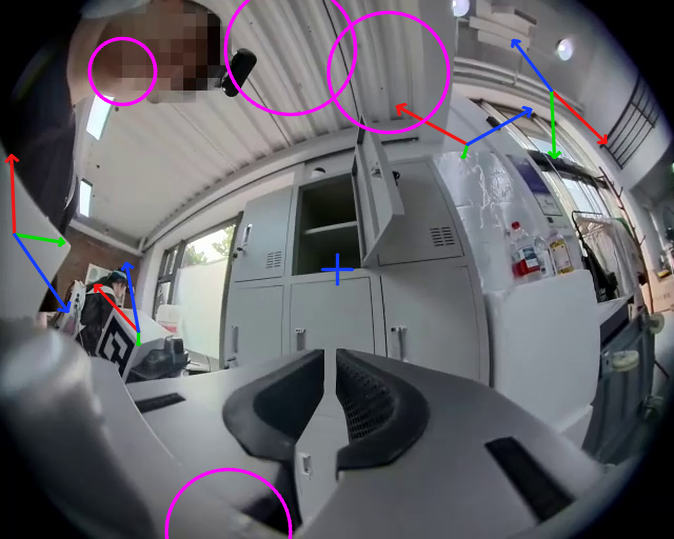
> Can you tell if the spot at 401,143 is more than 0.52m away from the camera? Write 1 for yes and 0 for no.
1
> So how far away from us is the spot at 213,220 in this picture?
about 1.93m
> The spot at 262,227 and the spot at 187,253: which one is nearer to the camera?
the spot at 262,227
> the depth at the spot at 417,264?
about 0.43m
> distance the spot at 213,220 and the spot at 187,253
about 0.95m
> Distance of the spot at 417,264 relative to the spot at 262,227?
about 0.63m
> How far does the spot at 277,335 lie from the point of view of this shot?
about 0.50m
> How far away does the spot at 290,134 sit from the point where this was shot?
about 1.24m
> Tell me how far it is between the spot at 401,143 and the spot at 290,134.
about 1.06m
